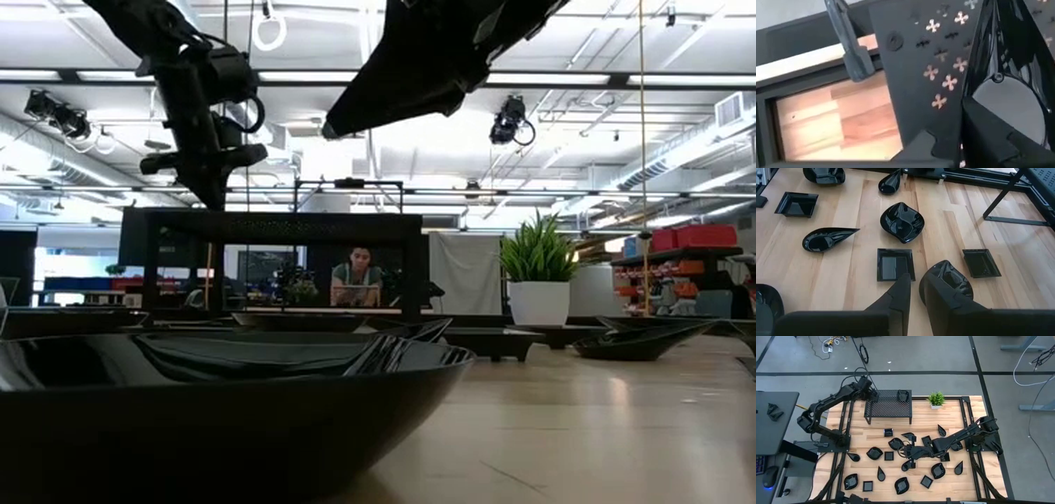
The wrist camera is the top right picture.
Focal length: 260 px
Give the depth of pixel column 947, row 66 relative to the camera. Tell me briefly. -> Estimated at 5.3 inches.
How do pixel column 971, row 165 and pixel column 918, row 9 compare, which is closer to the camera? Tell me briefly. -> Should be pixel column 971, row 165.
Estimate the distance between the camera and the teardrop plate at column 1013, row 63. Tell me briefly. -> Estimated at 4.1 inches.
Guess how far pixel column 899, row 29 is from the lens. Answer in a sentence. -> Its depth is about 5.6 inches.
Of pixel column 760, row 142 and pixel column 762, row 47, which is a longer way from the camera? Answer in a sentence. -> It's pixel column 762, row 47.
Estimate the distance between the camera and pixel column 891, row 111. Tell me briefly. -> Estimated at 10.6 inches.
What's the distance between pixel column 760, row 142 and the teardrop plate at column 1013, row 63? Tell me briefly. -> Just about 9.8 inches.
